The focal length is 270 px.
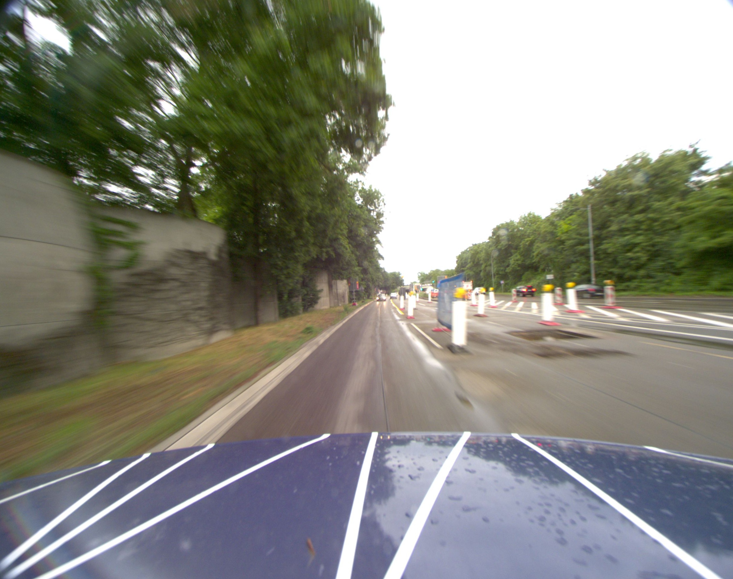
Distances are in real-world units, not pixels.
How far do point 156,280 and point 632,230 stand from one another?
3757 cm

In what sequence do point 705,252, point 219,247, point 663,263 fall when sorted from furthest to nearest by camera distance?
point 663,263
point 705,252
point 219,247

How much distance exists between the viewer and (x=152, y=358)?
8.06m

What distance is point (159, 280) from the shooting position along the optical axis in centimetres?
826

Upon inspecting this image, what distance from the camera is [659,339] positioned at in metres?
7.45

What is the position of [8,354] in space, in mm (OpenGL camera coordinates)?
(-6000, -1101, -4757)

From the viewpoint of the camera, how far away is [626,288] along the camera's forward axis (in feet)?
87.5

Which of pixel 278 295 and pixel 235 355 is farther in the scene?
pixel 278 295

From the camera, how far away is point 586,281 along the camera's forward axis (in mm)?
31244

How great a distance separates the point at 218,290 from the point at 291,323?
201 inches

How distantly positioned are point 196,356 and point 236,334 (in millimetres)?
3272

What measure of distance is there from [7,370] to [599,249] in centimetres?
4380

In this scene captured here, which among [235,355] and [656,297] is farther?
[656,297]

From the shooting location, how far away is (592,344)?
287 inches

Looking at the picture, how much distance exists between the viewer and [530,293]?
1516 inches

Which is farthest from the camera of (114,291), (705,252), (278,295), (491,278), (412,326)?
(491,278)

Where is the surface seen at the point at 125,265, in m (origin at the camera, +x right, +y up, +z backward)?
(-6.64, 0.65, -7.79)

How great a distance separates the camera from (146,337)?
801 centimetres

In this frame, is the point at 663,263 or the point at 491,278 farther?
the point at 491,278

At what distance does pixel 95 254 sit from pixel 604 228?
134 ft

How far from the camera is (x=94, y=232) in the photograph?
6.86 metres

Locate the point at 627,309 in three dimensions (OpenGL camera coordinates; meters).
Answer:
(14.29, -1.13, -14.44)

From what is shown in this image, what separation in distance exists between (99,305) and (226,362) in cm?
329
